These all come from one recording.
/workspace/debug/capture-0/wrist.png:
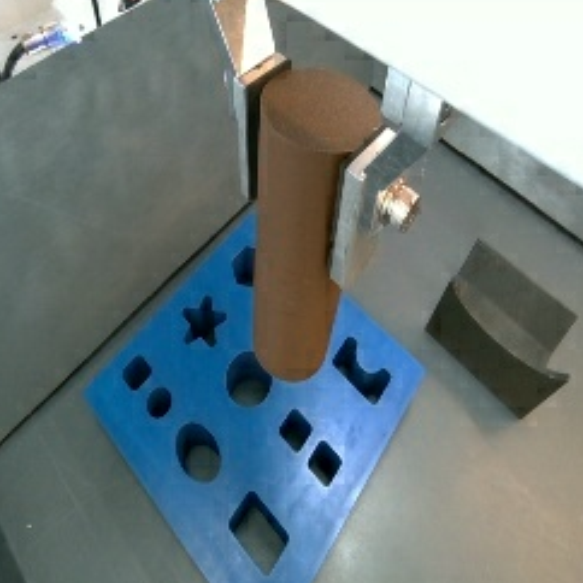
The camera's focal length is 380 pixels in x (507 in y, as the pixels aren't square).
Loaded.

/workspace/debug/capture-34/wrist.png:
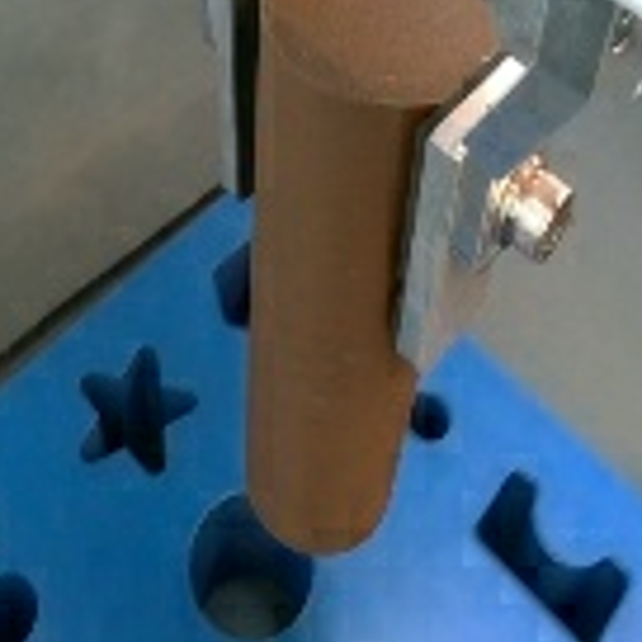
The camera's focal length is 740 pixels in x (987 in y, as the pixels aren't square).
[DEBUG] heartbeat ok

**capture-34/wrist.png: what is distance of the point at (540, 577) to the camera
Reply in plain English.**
The distance between the camera and the point at (540, 577) comes out to 27.4 cm.

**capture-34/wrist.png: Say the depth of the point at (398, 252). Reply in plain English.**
Along the camera's viewing axis, the point at (398, 252) is 13.7 cm out.

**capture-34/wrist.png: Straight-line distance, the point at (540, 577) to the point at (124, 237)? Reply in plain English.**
Going straight from the point at (540, 577) to the point at (124, 237) covers 22.8 cm.

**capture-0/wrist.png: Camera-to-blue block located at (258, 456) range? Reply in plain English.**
Seen from the camera, the blue block located at (258, 456) lies at a depth of 32.0 cm.

